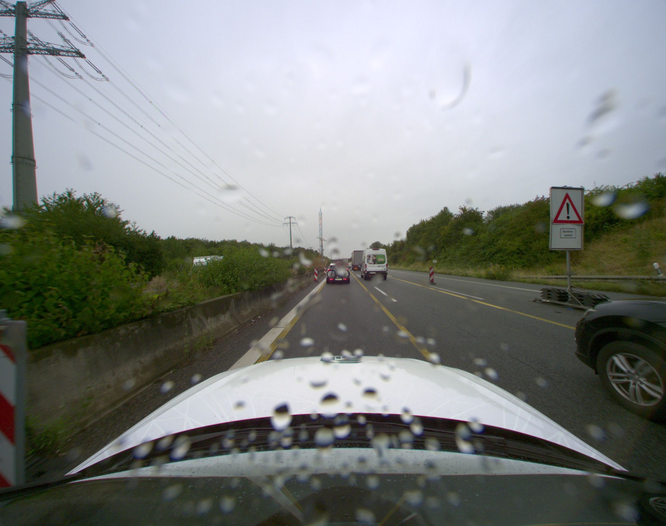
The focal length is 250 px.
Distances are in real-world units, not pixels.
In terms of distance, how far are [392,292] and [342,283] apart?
6.63m

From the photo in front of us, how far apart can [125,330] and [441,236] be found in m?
51.2

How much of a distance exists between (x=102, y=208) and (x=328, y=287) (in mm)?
24689

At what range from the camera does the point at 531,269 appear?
21675 millimetres

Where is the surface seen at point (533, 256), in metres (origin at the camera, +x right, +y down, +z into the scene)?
(17.27, -0.42, 21.95)

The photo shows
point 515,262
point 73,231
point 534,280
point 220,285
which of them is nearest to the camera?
point 220,285

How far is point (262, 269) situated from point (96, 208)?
27741mm

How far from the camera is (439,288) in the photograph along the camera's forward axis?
1413 cm

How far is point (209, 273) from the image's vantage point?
6.70m

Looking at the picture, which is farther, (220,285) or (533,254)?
(533,254)

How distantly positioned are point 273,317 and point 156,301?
380 cm

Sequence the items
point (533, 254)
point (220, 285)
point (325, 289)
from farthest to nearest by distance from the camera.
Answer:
point (533, 254) > point (325, 289) > point (220, 285)

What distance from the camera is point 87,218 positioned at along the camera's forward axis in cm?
2358

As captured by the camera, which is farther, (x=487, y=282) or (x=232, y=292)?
(x=487, y=282)

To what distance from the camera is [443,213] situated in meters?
50.0

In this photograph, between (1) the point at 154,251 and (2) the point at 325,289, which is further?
(1) the point at 154,251

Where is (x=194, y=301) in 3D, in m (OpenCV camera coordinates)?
(-2.66, 0.72, 4.63)

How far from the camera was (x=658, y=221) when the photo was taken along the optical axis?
16.3 meters

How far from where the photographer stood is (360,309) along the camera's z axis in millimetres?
8100

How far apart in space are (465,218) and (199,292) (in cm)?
4267

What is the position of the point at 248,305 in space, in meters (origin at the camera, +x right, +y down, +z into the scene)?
(-2.49, 1.20, 6.96)

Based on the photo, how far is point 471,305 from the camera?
844cm

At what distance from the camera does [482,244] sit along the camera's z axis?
30976 millimetres
